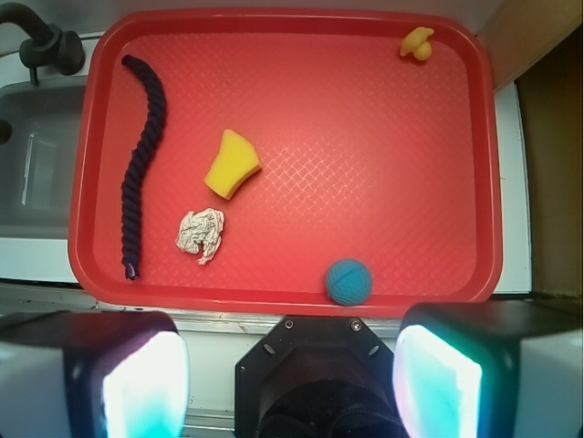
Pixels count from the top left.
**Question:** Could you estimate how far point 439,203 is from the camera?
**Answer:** Point 439,203 sits about 12.4 in away.

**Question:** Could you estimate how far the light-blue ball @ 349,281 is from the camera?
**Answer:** The light-blue ball @ 349,281 sits about 11.4 in away.

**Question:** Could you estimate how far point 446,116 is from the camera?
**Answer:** Point 446,116 sits about 12.7 in away.

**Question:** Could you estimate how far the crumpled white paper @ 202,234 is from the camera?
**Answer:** The crumpled white paper @ 202,234 sits about 11.9 in away.

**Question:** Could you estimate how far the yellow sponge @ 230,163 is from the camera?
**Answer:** The yellow sponge @ 230,163 sits about 11.8 in away.

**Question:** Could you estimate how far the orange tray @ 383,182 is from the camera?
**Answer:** The orange tray @ 383,182 sits about 12.5 in away.

